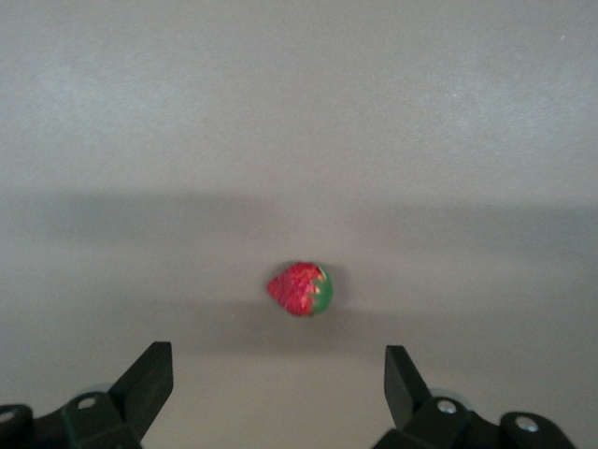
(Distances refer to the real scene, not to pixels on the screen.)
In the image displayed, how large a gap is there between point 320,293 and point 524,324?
13.2cm

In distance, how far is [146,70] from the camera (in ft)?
0.679

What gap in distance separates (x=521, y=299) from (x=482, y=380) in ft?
0.190

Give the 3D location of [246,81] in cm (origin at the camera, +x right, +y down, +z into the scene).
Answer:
(-3.2, -8.3, 20.5)

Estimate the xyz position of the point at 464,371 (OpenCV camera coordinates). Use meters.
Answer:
(0.104, 0.092, 0.230)

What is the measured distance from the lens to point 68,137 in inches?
8.54

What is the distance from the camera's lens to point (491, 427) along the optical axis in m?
0.103

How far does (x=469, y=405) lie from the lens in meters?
0.234

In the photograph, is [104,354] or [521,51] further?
[104,354]

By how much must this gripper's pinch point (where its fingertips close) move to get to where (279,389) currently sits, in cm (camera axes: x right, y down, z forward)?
(-0.4, 4.5, 7.6)

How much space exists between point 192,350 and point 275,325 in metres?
0.059

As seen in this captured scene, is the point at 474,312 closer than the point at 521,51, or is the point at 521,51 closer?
the point at 521,51

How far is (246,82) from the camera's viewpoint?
0.673 ft

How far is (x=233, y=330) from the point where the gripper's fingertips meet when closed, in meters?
0.078

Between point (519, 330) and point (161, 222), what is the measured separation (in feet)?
0.761

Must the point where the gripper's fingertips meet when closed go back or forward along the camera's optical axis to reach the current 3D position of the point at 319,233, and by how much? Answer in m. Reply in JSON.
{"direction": "forward", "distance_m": 0.055}

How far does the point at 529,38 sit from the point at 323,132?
12.0 cm

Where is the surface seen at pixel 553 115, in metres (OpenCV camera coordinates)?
(0.140, -0.063, 0.199)

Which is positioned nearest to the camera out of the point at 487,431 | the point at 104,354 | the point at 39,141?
the point at 487,431

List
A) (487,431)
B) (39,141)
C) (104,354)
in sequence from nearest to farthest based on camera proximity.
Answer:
(487,431) < (39,141) < (104,354)

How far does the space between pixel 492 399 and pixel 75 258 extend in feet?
0.934

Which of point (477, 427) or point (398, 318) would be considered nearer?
point (477, 427)

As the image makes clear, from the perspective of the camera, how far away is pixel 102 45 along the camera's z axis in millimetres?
206

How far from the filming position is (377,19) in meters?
0.195

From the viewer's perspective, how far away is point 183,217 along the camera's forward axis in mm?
222

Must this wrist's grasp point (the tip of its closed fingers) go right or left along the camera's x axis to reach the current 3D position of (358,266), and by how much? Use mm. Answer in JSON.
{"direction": "right", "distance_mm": 45}

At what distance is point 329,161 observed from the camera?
21.1cm
